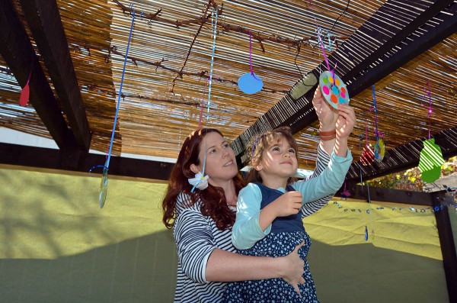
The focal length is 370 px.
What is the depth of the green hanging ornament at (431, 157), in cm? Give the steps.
Edge pixels: (433, 138), (426, 183)
Physical size ≈ 31.4 cm
Apparent size = √((433 − 426)² + (183 − 138)²) = 46 px
Depth = focal length × physical size / apparent size = 370 × 31.4 / 46 = 252.6 cm
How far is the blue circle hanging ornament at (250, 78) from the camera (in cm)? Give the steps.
Edge pixels: (249, 34), (262, 87)
Physical size ≈ 25.8 cm
Apparent size = √((262 − 249)² + (87 − 34)²) = 55 px
Depth = focal length × physical size / apparent size = 370 × 25.8 / 55 = 173.6 cm
